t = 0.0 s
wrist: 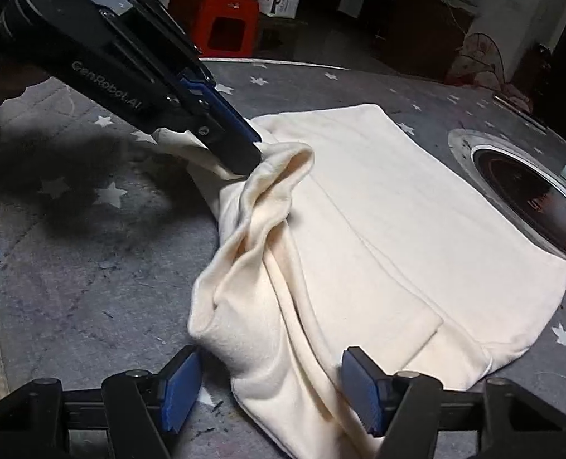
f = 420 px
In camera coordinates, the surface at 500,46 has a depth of 3.505 m.
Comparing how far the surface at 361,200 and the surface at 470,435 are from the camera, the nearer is the surface at 470,435.
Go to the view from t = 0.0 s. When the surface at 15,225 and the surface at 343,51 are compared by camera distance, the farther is the surface at 343,51.
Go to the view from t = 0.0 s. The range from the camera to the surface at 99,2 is 0.156 m.
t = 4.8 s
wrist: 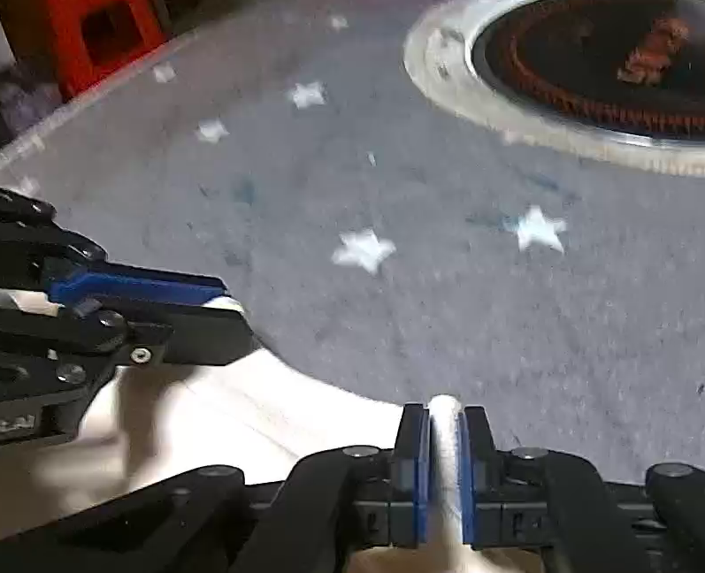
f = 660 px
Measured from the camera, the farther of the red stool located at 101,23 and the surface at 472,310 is the red stool located at 101,23.
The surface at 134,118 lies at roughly 0.403 m from the camera.
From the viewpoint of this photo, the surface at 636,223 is 0.243 m away.
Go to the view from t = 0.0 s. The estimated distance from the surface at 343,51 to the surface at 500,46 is 1.661 m.
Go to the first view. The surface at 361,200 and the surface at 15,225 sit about 0.234 m from each other.
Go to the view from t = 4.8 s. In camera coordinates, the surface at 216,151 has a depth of 0.345 m.
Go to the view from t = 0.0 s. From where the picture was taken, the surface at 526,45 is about 3.469 m away.
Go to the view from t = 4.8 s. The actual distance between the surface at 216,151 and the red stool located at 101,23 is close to 1.768 m.
